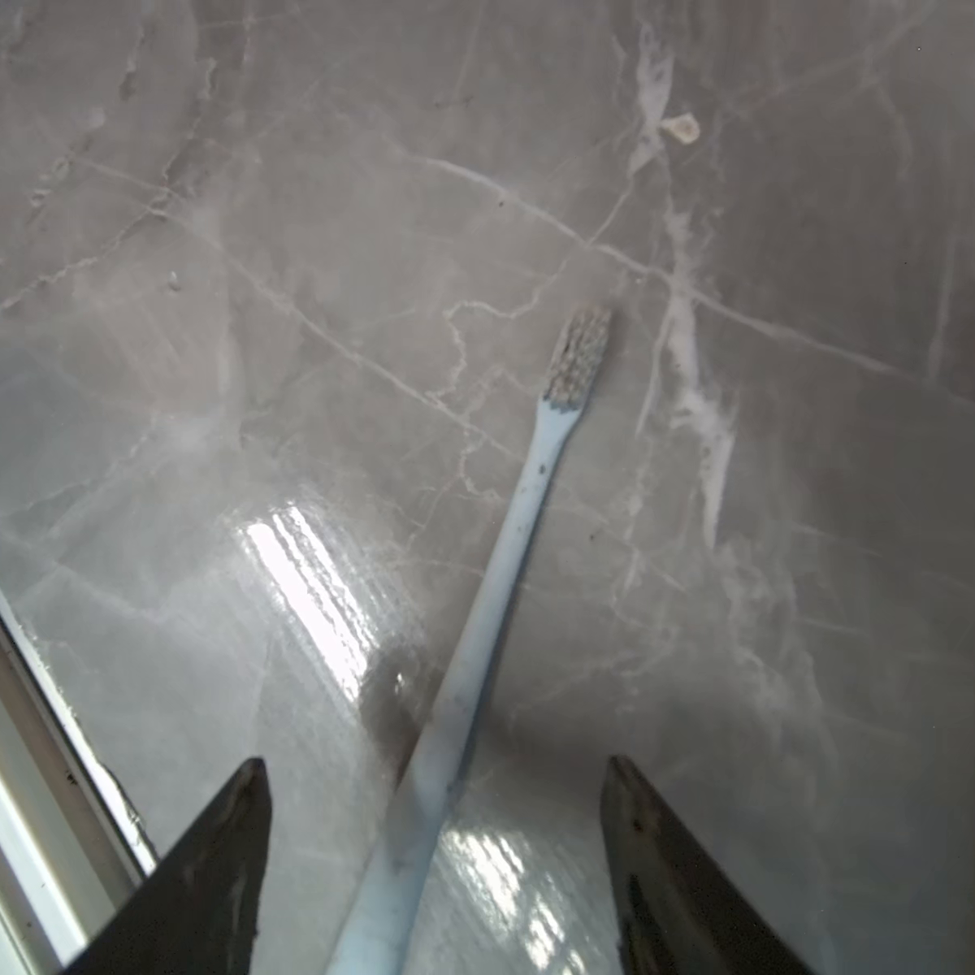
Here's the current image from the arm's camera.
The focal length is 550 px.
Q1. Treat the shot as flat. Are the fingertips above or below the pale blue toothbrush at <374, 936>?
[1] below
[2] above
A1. [2] above

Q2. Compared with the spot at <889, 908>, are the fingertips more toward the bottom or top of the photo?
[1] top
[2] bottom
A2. [1] top

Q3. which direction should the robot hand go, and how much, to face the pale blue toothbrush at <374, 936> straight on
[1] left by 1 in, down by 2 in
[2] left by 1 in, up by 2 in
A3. [1] left by 1 in, down by 2 in

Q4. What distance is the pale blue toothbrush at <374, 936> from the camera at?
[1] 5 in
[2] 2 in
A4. [1] 5 in

